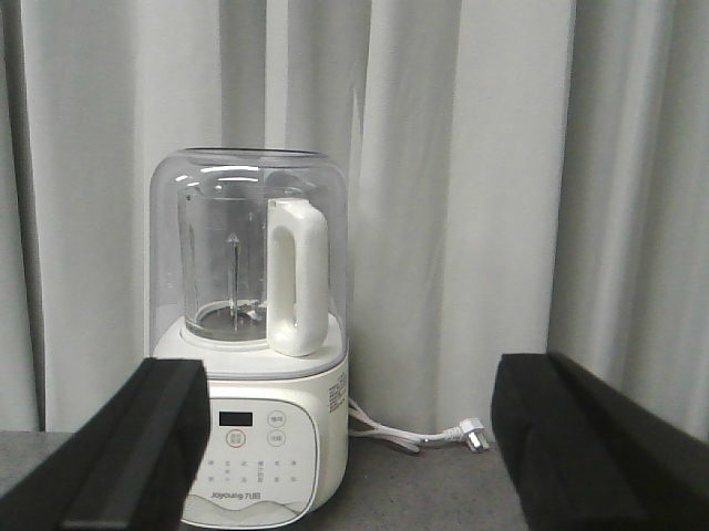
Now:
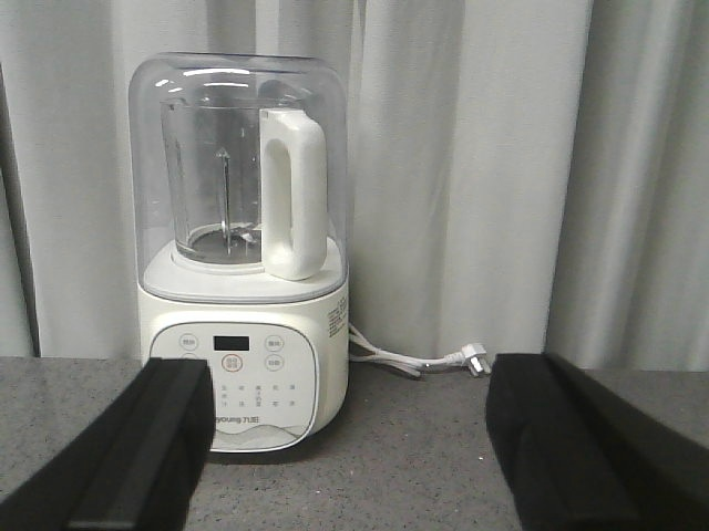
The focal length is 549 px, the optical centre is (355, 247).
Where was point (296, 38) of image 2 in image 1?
[302, 133]
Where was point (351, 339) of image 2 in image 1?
[351, 414]
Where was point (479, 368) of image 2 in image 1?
[477, 444]
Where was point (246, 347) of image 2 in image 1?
[249, 423]
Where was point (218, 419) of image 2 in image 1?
[220, 495]
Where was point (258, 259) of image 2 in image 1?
[263, 336]
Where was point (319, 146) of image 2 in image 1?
[322, 232]
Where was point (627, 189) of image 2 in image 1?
[611, 268]
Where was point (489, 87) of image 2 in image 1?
[477, 175]
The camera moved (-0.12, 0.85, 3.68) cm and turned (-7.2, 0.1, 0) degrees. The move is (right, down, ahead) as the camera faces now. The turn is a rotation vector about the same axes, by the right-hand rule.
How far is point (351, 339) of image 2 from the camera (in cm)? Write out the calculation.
Same point in image 1: (351, 414)
Lens distortion: small
Corrected for the turn = (351, 414) rotated by (7.2, -0.1, 0) degrees = (350, 341)
Disparity in y = 341 - 339 = 2 px, too small to triangulate
Depth: about 68.9 cm
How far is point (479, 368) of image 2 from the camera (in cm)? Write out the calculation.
Same point in image 1: (477, 444)
Lens distortion: small
Corrected for the turn = (477, 444) rotated by (7.2, -0.1, 0) degrees = (472, 369)
Disparity in x = 472 - 479 = -7 px, too small to triangulate
Depth: about 66.3 cm
